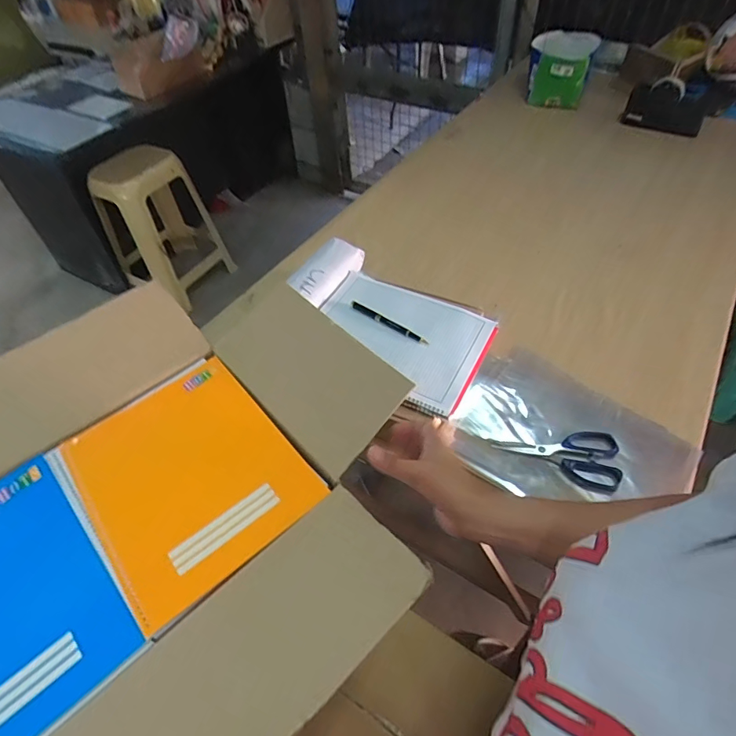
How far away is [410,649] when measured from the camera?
0.643m

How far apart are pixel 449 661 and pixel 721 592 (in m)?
0.543

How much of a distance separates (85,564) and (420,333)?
1.798ft

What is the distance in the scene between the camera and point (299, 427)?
0.542m

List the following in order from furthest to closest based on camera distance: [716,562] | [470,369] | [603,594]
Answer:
[470,369], [603,594], [716,562]

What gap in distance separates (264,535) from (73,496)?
0.716 ft

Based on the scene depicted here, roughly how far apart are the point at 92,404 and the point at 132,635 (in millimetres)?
305

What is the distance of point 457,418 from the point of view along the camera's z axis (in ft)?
2.482

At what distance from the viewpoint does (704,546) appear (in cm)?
22.7

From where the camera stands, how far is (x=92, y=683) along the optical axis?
39.1 centimetres

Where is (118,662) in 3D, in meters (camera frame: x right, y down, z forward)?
(-0.218, 0.257, 0.400)

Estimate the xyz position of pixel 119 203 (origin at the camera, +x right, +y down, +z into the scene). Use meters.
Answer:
(-1.146, -0.758, 2.118)

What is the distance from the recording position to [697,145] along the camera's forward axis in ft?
5.822

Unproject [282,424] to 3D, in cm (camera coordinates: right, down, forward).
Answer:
(-10.2, 6.7, 55.0)

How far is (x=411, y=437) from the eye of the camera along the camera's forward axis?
513 mm

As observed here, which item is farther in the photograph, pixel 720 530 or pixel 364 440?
pixel 364 440

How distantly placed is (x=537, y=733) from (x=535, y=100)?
2333mm

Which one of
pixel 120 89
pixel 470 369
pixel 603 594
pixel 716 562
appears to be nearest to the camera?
pixel 716 562

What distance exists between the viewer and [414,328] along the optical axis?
0.776 m

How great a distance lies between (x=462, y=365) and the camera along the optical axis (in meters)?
0.746

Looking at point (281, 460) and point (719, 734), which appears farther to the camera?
point (281, 460)

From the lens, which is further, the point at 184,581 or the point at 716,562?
the point at 184,581

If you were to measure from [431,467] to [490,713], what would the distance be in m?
0.428
